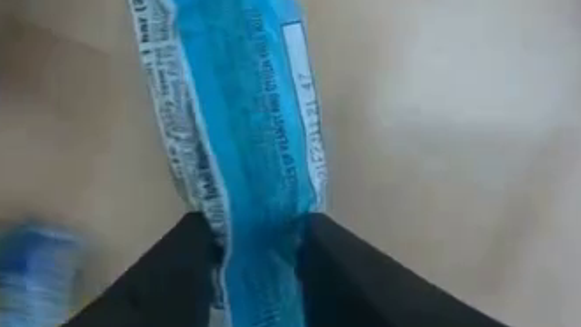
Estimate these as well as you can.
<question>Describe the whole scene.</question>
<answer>Two dark gripper fingers come in from the bottom, on either side of a long, shiny blue packet with printed panels. The background is a blurry beige surface with a pale patch on the right. Another blurry blue item is partly visible at the lower left.</answer>
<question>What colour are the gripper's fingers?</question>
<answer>The gripper's fingers are black.</answer>
<question>Quick one: depth of the bar at (227, 46)? Answer in millimetres. Leave out the unit.</question>
<answer>93</answer>
<question>The spot at pixel (95, 222) to the spot at pixel (263, 213), how far? Answer in millimetres. Leave out the unit.</question>
<answer>53</answer>
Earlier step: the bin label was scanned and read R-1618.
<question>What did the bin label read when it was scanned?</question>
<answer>It read R-1618.</answer>
<question>Between the spot at pixel (263, 213) and the spot at pixel (76, 51), which is further from where the shot was taken?</question>
<answer>spot at pixel (76, 51)</answer>
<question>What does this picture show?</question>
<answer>A long blue packet with printed text sits between two dark gripper fingers above a pale, blurry surface.</answer>
